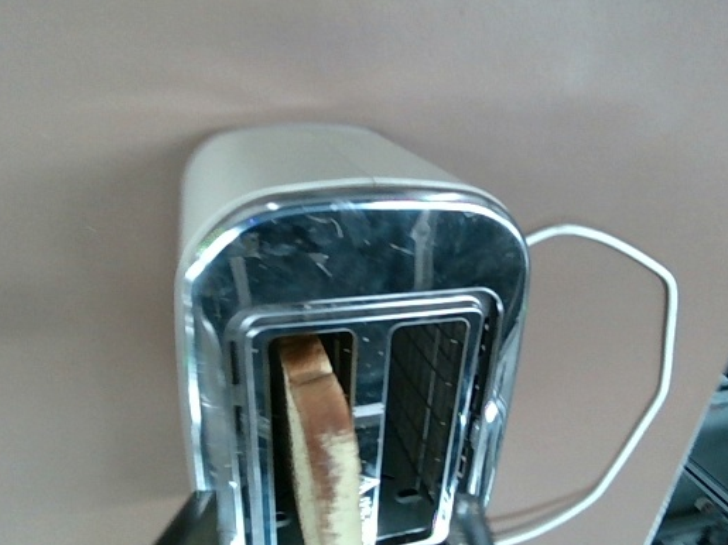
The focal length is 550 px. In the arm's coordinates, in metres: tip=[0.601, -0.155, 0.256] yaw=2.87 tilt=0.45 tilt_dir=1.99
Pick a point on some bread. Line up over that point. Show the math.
Bread: at (321, 465)
Going straight down, the gripper lands at: (305, 417)
Offset right in the picture ≈ 0.003 m
Offset up in the picture ≈ -0.018 m
Picture right, in the arm's axes = (cos(yaw), sin(yaw)) = (cos(2.87), sin(2.87)) = (-0.963, 0.268)
Picture up, in the arm's axes = (-sin(yaw), cos(yaw)) = (-0.268, -0.963)
Move = offset right * picture right + offset up * picture up = 0.003 * (-0.963, 0.268) + (-0.018) * (-0.268, -0.963) = (0.002, 0.018) m
New position = tip + move = (0.601, -0.155) + (0.002, 0.018) = (0.603, -0.137) m
Distance to move = sqrt(0.002^2 + 0.018^2) = 0.018 m
Lined up to begin with (within 0.02 m)? 0.018 < 0.02, so yes
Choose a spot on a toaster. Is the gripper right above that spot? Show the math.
Toaster: at (344, 247)
Going straight down, the gripper lands at: (305, 417)
Offset right in the picture ≈ 0.022 m
Offset up in the picture ≈ 0.059 m
Picture right, in the arm's axes = (cos(yaw), sin(yaw)) = (cos(2.87), sin(2.87)) = (-0.963, 0.268)
Picture up, in the arm's axes = (-sin(yaw), cos(yaw)) = (-0.268, -0.963)
Move = offset right * picture right + offset up * picture up = 0.022 * (-0.963, 0.268) + 0.059 * (-0.268, -0.963) = (-0.037, -0.051) m
New position = tip + move = (0.601, -0.155) + (-0.037, -0.051) = (0.564, -0.206) m
Distance to move = sqrt((-0.037)^2 + (-0.051)^2) = 0.063 m
Lined up (within 0.02 m)? 0.063 >= 0.02, so no
